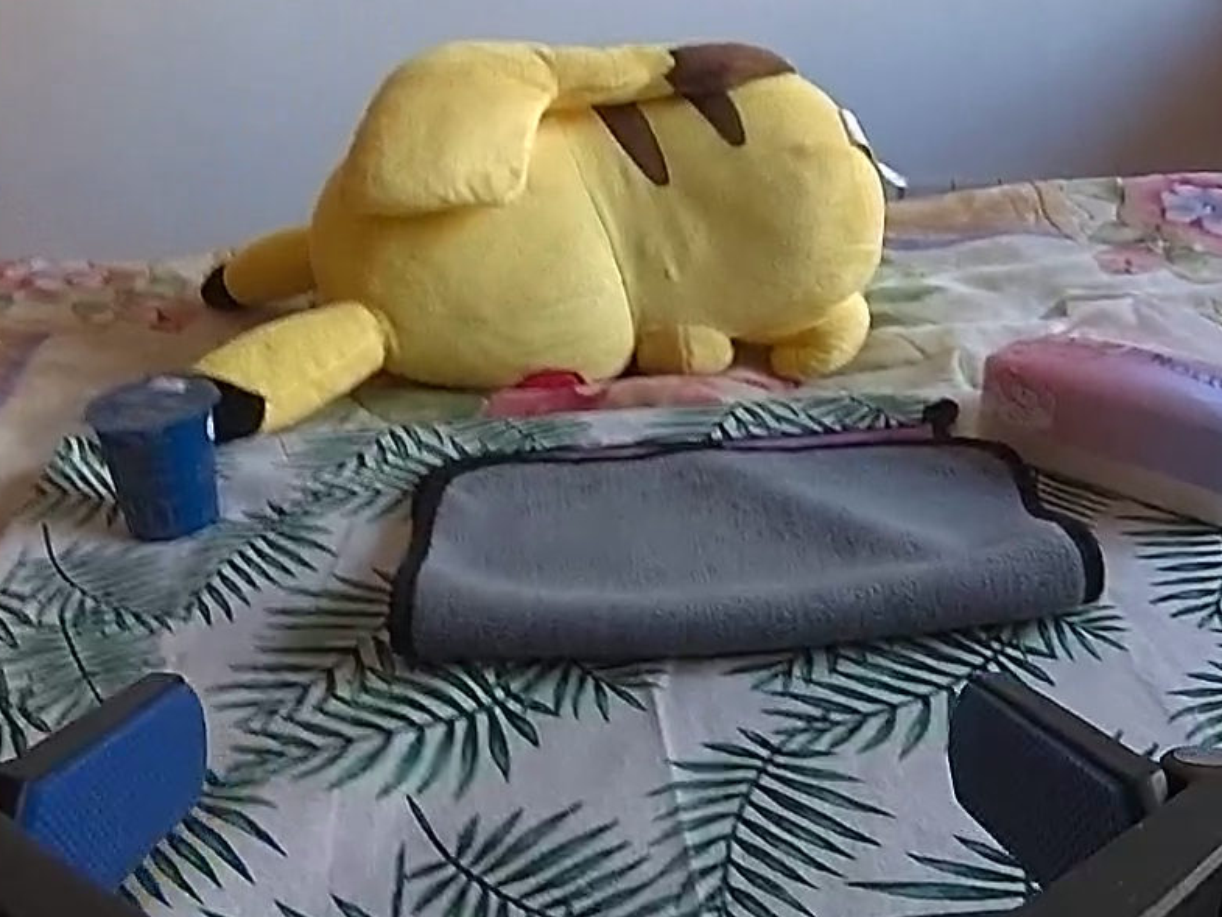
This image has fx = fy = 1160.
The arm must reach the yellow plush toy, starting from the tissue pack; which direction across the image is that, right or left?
left
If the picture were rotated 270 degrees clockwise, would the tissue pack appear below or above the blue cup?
above
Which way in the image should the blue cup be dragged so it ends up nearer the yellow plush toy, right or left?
right
